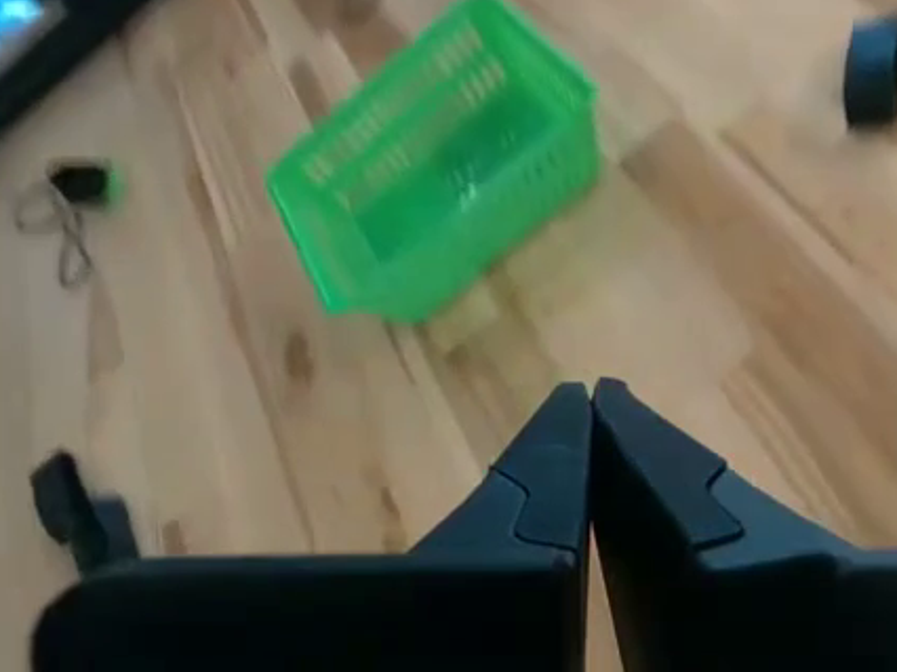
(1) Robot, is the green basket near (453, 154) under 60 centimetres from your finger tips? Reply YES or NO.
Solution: YES.
